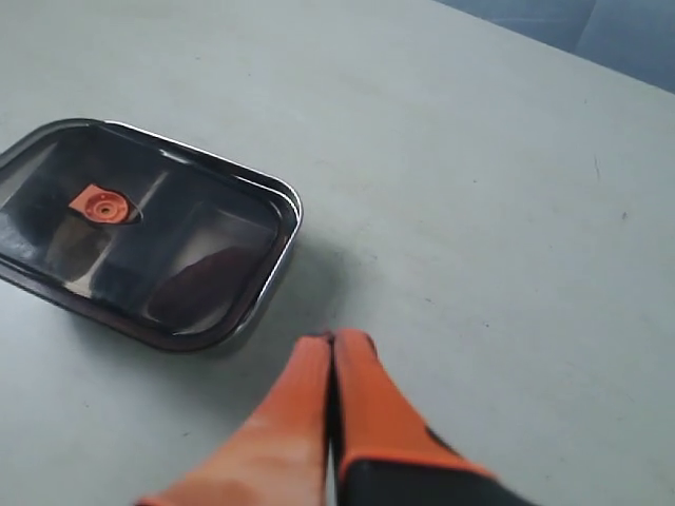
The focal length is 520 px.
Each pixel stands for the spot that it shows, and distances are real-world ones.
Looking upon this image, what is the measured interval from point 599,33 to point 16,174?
64.0cm

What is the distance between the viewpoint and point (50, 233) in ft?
1.258

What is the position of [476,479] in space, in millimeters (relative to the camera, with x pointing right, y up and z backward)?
(18, -31, -65)

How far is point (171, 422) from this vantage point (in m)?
0.384

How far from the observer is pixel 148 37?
604 mm

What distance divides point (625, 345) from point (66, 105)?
571mm

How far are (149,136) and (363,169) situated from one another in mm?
196

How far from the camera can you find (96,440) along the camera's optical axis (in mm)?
377

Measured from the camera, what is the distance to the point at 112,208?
39.4 centimetres

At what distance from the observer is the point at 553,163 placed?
50.8 centimetres

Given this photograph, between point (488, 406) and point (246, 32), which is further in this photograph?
point (246, 32)

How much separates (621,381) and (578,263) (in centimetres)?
10.2

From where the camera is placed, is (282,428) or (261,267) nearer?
(282,428)

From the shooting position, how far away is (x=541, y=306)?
1.416 ft

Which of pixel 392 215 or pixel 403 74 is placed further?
pixel 403 74

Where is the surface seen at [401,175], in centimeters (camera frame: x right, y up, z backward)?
(6.3, 5.4, -50.2)

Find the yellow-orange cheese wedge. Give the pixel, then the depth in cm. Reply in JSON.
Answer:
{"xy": [104, 206], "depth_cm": 39.4}

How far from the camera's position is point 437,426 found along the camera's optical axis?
1.255 ft
